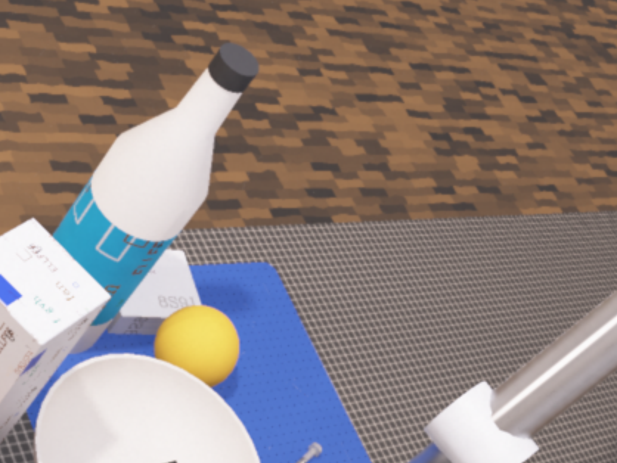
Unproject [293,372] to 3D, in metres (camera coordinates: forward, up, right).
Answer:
(1.114, -0.126, -0.014)

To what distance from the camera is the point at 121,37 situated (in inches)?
97.67

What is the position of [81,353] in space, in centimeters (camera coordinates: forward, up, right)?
(99.8, -9.7, -18.1)

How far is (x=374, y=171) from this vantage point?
2.667 metres

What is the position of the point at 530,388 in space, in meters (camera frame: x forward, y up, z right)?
(0.919, -0.116, 0.164)

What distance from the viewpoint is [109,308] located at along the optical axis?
0.956 meters

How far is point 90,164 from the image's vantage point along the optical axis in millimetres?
2202

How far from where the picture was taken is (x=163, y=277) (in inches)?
41.73

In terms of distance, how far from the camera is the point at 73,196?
6.980 feet

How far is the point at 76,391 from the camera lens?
935 mm

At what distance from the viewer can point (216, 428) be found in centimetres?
98.0

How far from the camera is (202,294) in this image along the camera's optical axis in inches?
43.86
